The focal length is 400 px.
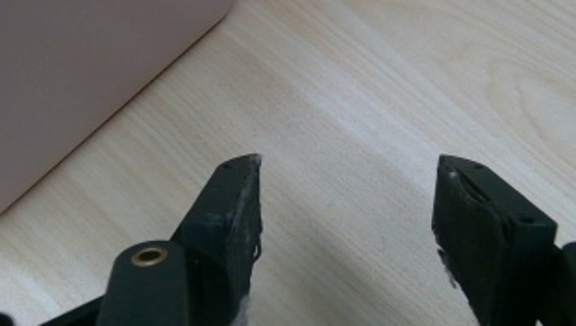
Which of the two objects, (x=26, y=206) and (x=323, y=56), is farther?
(x=323, y=56)

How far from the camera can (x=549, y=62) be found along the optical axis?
0.168 metres

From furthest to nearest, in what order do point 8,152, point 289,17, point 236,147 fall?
point 289,17
point 236,147
point 8,152

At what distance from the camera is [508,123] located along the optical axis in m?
0.156

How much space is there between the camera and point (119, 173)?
14.6cm

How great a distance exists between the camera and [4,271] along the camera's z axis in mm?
133

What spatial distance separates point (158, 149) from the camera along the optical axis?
150mm

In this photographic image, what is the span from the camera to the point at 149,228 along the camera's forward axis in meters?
0.139

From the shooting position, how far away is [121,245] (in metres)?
0.137

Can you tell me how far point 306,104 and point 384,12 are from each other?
0.195ft

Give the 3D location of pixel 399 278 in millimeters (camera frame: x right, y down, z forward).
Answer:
(38, 39, 133)

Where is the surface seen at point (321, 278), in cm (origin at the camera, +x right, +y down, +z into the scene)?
(1.1, 3.8, 13.3)

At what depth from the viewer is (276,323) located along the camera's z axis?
128 millimetres

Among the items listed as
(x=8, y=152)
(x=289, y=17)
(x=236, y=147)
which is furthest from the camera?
(x=289, y=17)

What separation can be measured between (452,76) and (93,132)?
143 millimetres

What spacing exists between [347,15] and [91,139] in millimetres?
115

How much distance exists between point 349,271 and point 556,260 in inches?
2.93

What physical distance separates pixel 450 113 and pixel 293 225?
0.078 m

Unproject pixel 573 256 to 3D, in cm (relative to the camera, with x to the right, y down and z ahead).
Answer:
(4.8, 1.6, 6.4)

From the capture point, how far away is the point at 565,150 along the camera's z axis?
0.499ft

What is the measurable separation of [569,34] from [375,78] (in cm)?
9.6

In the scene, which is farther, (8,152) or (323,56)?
(323,56)
